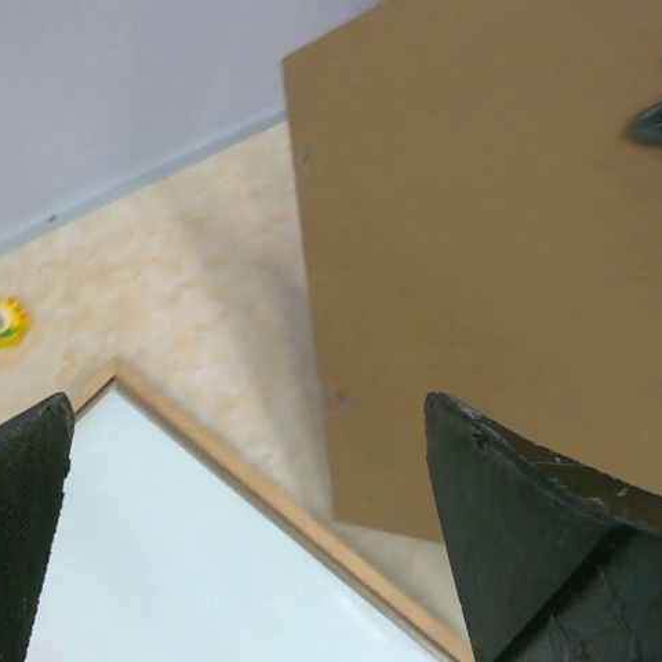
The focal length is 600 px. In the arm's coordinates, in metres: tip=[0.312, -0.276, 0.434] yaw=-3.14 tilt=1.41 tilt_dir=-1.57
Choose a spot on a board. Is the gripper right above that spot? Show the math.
Board: pixel (534, 265)
Where the gripper would land: (223, 608)
Gap right in the picture ≈ 0.183 m
Gap up in the picture ≈ 0.166 m
Picture right, in the arm's axes = (cos(yaw), sin(yaw)) = (cos(-3.14), sin(-3.14)) = (-1.000, -0.002)
Picture up, in the arm's axes = (-sin(yaw), cos(yaw)) = (0.002, -1.000)
Move = gap right × picture right + gap up × picture up = 0.183 × (-1.000, -0.002) + 0.166 × (0.002, -1.000) = (-0.183, -0.166) m
New position = tip + move = (0.312, -0.276) + (-0.183, -0.166) = (0.129, -0.442) m
Distance to move = √((-0.183)² + (-0.166)²) = 0.247 m
Lined up (within 0.02 m)? 0.247 ≥ 0.02, so no
